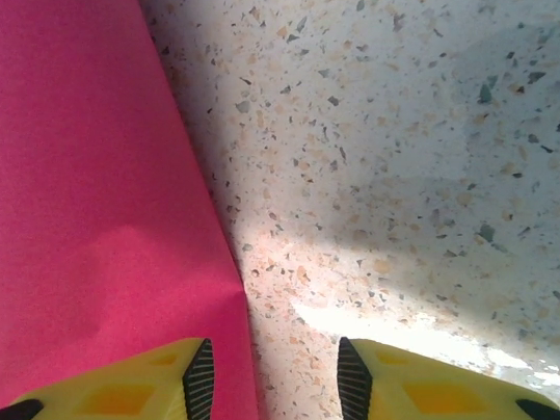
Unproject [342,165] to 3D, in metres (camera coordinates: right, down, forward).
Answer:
(0.016, -0.012, 0.108)

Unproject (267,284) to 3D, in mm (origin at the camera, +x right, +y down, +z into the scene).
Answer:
(-4, 23, 129)

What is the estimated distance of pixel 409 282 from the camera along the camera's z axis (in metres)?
0.11

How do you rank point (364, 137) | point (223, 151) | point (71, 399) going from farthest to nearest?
1. point (223, 151)
2. point (364, 137)
3. point (71, 399)

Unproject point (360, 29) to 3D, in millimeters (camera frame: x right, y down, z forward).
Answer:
(19, -43, 97)

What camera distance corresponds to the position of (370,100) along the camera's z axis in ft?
0.33

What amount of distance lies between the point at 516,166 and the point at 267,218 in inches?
2.59

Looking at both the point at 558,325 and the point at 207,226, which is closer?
the point at 558,325

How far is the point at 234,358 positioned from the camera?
13.6 centimetres

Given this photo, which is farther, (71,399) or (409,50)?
(409,50)

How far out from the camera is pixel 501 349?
0.330 ft

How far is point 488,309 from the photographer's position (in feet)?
0.33

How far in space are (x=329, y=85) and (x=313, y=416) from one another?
0.10m

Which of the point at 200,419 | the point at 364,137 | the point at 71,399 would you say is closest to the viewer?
the point at 71,399

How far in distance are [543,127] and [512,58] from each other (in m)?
0.02

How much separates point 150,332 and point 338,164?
75 mm

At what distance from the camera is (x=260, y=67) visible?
0.11 meters

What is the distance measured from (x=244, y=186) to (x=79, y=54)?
0.06m

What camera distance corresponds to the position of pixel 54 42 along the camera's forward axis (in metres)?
0.09

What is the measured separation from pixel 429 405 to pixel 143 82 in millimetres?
104

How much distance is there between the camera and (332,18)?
9.9cm

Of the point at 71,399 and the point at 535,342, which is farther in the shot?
the point at 535,342

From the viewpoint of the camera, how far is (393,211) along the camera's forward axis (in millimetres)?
105
